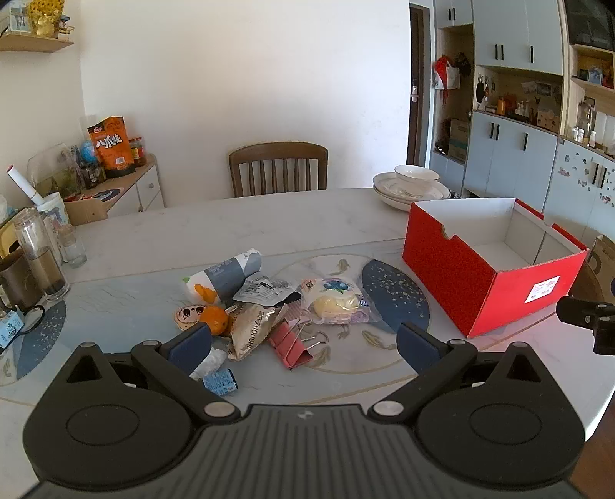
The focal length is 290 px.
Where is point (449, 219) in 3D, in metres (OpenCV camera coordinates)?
(0.262, -0.067, 0.476)

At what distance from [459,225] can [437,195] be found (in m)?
0.214

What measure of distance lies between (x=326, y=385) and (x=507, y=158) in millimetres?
2480

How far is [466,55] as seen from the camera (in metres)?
2.230

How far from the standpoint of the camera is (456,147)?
2.531 metres

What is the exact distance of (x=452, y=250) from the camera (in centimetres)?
35.3

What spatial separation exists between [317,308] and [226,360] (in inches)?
5.15

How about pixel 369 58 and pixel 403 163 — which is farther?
pixel 403 163

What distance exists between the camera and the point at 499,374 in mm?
65

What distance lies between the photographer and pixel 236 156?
48.37 inches

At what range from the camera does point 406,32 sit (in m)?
1.068

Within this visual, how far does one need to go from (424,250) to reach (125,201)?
3.050ft

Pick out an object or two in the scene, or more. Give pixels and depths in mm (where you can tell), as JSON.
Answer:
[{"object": "pink binder clip", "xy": [290, 347], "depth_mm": 319}, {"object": "mug", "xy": [19, 281]}, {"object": "wooden chair", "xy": [278, 152], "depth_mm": 1264}, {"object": "small blue-labelled bottle", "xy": [220, 382], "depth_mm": 274}, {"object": "grey-white snack bag", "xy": [225, 275], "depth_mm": 376}, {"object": "wrapped blueberry cake", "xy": [338, 303], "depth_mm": 349}]

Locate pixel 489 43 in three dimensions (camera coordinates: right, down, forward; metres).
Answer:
(1.601, -1.844, 1.585)

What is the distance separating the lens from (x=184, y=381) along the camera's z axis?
71 millimetres

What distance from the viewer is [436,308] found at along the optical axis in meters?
0.389

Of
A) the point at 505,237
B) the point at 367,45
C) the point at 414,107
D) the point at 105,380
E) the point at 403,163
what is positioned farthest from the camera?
the point at 414,107

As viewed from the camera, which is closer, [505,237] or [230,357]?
[230,357]
